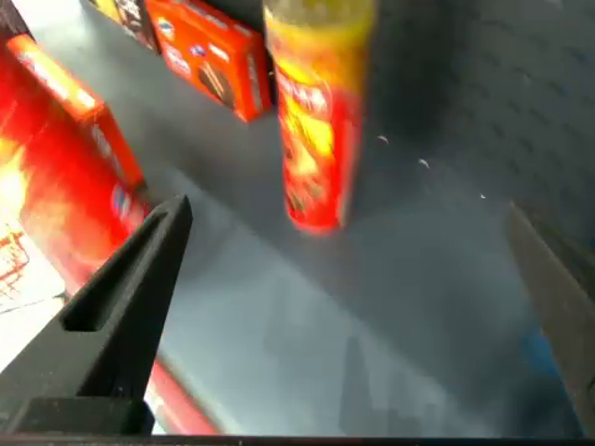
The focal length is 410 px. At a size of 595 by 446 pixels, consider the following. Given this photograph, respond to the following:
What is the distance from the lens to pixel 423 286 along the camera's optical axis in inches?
15.01

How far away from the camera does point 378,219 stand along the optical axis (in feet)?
1.404

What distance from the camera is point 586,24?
0.789 ft

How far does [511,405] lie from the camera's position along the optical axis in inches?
12.44

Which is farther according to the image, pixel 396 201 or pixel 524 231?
pixel 396 201

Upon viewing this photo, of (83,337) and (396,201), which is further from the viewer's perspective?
(396,201)

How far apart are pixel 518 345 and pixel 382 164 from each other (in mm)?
226

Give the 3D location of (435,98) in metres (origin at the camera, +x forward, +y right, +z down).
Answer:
(0.353, 0.123, -0.110)

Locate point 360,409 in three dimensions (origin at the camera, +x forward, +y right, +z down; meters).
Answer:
(0.317, 0.050, 0.146)

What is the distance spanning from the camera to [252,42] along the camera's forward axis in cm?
44.4

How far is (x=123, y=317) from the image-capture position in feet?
0.265

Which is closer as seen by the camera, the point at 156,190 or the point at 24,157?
the point at 24,157

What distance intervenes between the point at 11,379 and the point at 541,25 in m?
0.323

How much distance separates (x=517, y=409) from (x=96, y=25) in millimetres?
756

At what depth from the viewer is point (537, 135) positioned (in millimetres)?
307

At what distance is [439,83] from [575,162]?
0.409 ft

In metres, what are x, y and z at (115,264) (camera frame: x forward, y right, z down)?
(0.094, -0.040, 0.009)

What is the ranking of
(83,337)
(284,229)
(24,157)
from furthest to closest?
(284,229)
(24,157)
(83,337)

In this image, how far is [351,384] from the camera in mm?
328

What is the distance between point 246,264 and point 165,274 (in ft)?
0.965

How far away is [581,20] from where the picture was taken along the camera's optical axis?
241 millimetres

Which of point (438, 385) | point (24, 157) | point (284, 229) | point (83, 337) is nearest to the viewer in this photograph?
point (83, 337)

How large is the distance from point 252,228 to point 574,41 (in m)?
0.307
